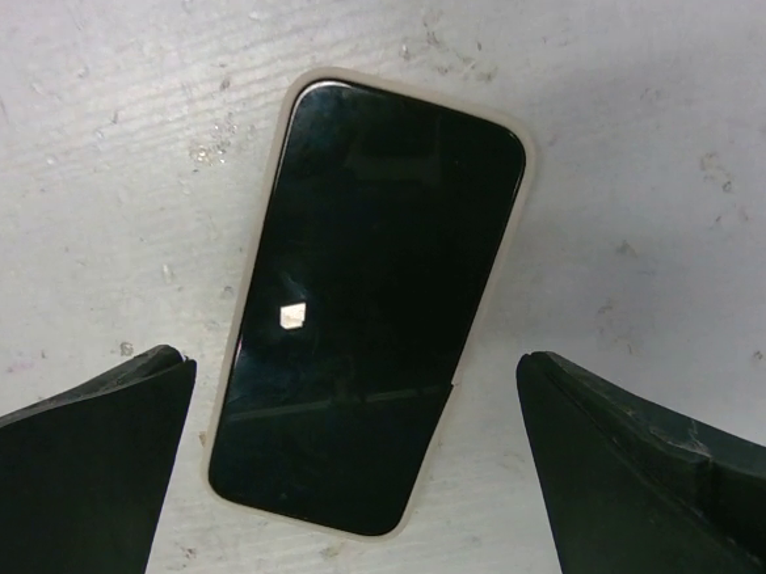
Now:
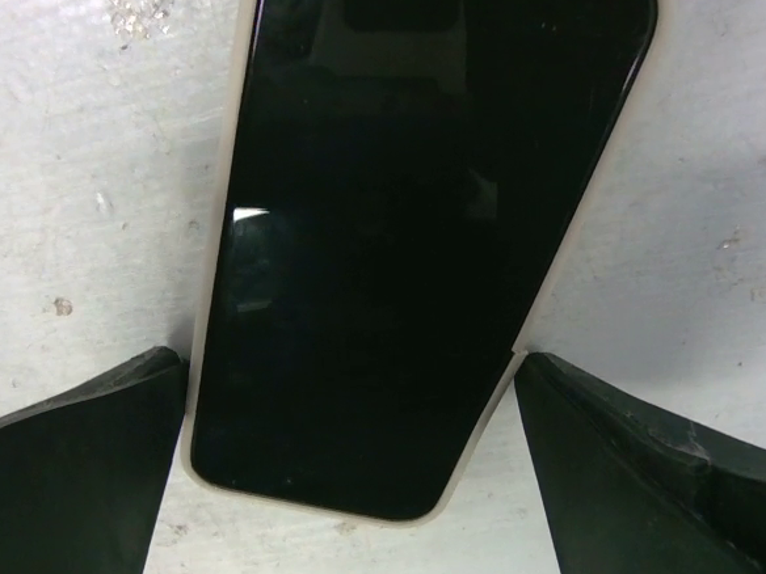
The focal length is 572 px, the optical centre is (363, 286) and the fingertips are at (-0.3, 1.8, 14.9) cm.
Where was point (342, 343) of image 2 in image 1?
[329, 377]
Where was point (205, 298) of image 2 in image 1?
[231, 341]
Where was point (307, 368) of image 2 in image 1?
[303, 397]
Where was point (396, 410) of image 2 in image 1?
[368, 434]
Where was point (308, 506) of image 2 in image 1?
[297, 521]
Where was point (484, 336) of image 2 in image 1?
[433, 370]
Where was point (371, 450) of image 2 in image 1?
[349, 468]
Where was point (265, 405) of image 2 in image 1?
[270, 427]
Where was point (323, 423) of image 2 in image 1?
[313, 444]
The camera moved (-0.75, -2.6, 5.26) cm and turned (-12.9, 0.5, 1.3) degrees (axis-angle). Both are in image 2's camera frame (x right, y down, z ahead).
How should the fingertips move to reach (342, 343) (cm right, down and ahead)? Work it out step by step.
In image 1: (329, 377)
Lens distortion: small
Corrected for the turn = (329, 377) rotated by (12.9, -0.5, -1.3) degrees = (325, 248)
Parallax in y = 248 - 343 = -95 px
Pixels from centre = 248 - 286 = -38 px
Depth = (focal length * move down - pixels from centre * move ahead) / parallax = (572 * (-2.6) - (-38) * 5.26) / (-95) = (-1487.2 - (-199.88)) / (-95) = -1287.32 / (-95) = 13.6 cm
Right of the camera = (x - centre x) * depth / focal length = (342 - 363) * 13.6 / 572 = -0.5 cm
Down from the camera = (y - centre y) * depth / focal length = (343 - 286) * 13.6 / 572 = 1.4 cm
Offset = (right, down, depth) - fingertips = (-0.5, 1.4, 13.6) - (-0.3, 1.8, 14.9) = (-0.2, -0.4, -1.3) cm
Between the fingers? maybe
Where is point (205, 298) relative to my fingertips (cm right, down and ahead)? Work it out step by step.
In image 1: (231, 341)
Lens distortion: small
Corrected for the turn = (231, 341) rotated by (12.9, -0.5, -1.3) degrees = (225, 215)
Parallax in y = 215 - 298 = -83 px
Pixels from centre = 215 - 286 = -71 px
Depth = (focal length * move down - pixels from centre * move ahead) / parallax = (572 * (-2.6) - (-71) * 5.26) / (-83) = (-1487.2 - (-373.46)) / (-83) = -1113.74 / (-83) = 13.4 cm
Right of the camera = (x - centre x) * depth / focal length = (205 - 363) * 13.4 / 572 = -3.7 cm
Down from the camera = (y - centre y) * depth / focal length = (298 - 286) * 13.4 / 572 = 0.3 cm
Offset = (right, down, depth) - fingertips = (-3.7, 0.3, 13.4) - (-0.3, 1.8, 14.9) = (-3.4, -1.5, -1.5) cm
Between the fingers? no
